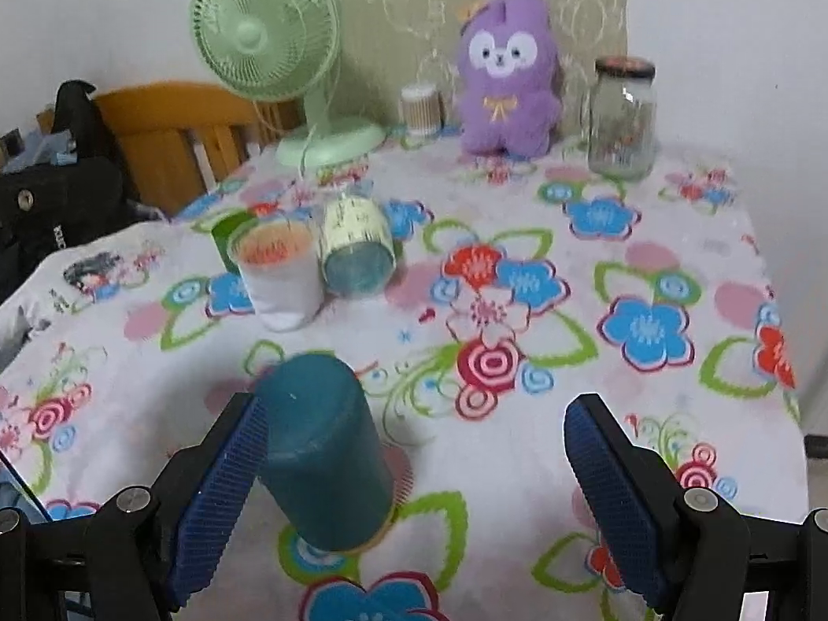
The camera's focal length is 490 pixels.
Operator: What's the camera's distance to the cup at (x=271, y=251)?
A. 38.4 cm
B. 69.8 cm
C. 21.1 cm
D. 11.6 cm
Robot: A
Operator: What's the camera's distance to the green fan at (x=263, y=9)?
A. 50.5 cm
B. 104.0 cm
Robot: A
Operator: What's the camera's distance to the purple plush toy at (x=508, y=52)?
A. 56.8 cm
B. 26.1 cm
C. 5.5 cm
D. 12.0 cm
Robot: A
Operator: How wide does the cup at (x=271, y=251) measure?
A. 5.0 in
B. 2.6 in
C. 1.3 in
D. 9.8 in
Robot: B
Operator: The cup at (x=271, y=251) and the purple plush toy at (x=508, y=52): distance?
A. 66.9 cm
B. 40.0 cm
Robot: B
